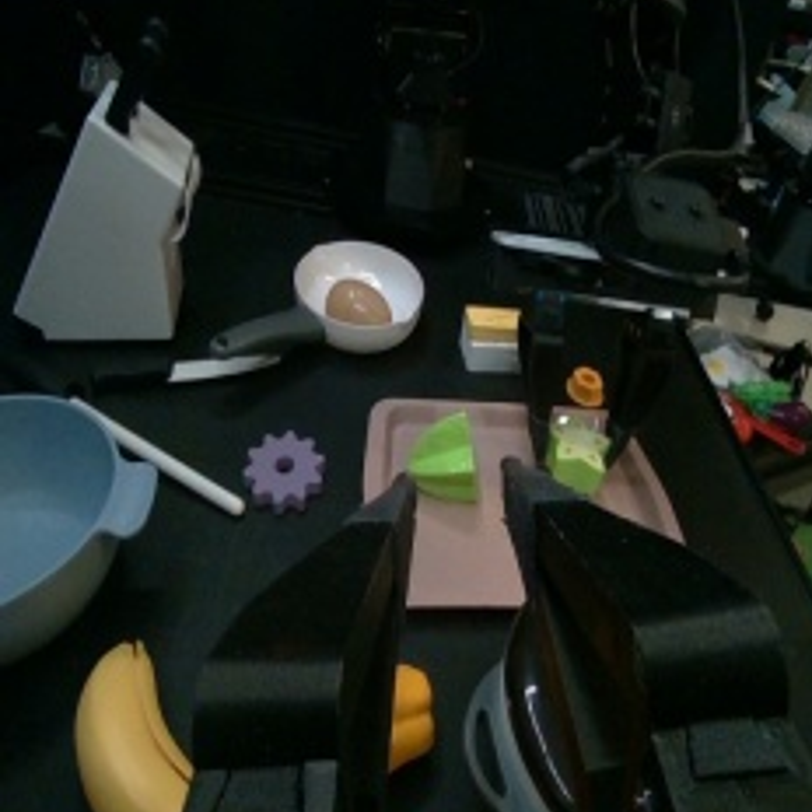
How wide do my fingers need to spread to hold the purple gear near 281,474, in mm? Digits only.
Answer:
52
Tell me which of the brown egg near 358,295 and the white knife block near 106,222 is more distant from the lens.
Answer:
brown egg
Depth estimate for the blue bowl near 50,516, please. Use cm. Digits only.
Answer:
31.6
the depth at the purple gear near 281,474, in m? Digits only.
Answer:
0.366
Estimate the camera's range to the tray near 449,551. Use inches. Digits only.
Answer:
14.1
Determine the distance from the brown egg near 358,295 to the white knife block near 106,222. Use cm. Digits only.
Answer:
18.7
